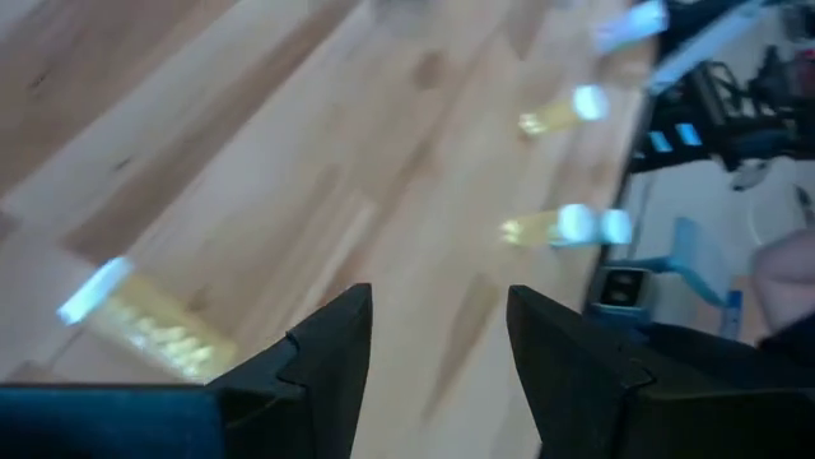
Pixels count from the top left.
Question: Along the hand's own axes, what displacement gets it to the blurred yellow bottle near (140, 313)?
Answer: Left 13.3 centimeters / down 4.3 centimeters / forward 6.6 centimeters

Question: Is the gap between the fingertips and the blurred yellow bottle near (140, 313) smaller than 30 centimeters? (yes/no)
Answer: Yes

